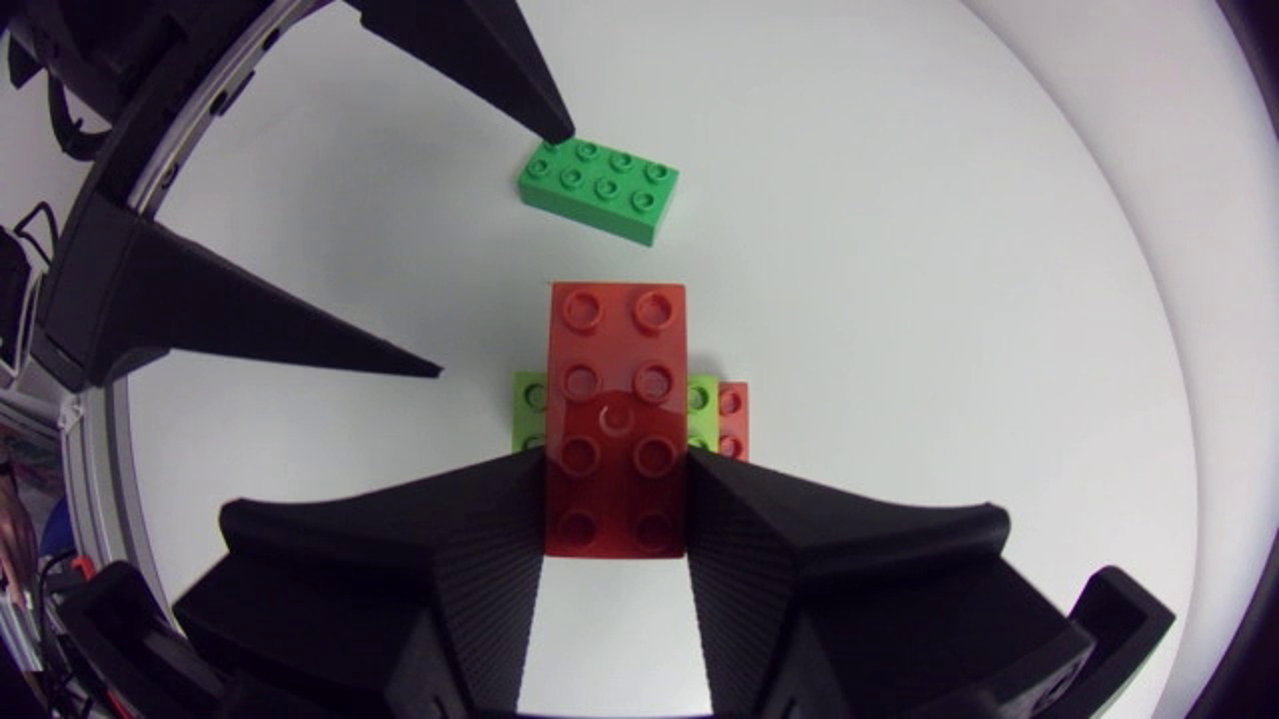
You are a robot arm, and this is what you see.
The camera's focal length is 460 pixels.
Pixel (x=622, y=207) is 2 centimeters above the work surface.
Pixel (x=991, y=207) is 0 centimeters above the work surface.
